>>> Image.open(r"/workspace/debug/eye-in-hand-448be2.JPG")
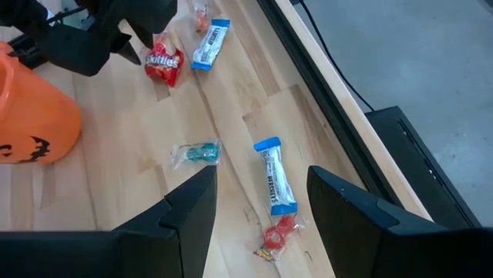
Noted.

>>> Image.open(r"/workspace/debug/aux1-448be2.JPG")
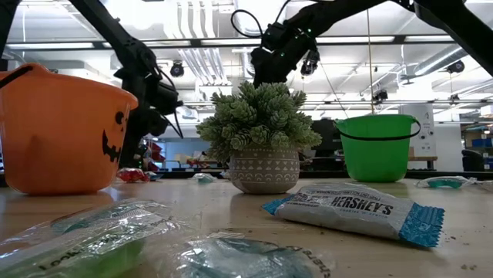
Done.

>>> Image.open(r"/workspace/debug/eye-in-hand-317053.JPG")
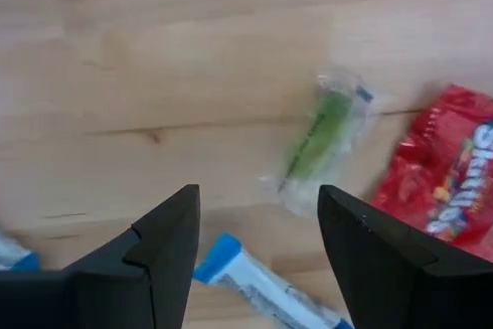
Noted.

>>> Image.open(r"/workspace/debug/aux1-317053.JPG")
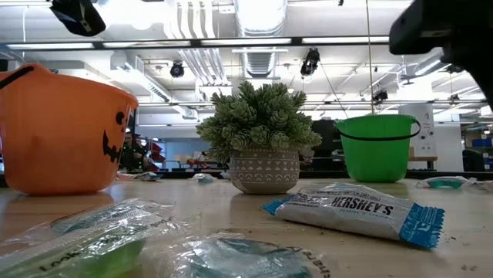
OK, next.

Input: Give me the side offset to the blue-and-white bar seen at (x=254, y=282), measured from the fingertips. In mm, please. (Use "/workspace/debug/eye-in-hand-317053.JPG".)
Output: 2 to the left
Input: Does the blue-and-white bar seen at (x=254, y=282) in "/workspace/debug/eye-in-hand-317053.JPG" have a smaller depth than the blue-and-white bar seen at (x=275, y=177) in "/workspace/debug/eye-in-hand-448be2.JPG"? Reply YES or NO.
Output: YES
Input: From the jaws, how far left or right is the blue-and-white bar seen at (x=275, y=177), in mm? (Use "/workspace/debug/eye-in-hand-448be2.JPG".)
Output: 24 to the right
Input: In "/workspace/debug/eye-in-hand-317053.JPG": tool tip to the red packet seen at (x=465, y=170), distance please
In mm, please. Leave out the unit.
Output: 101
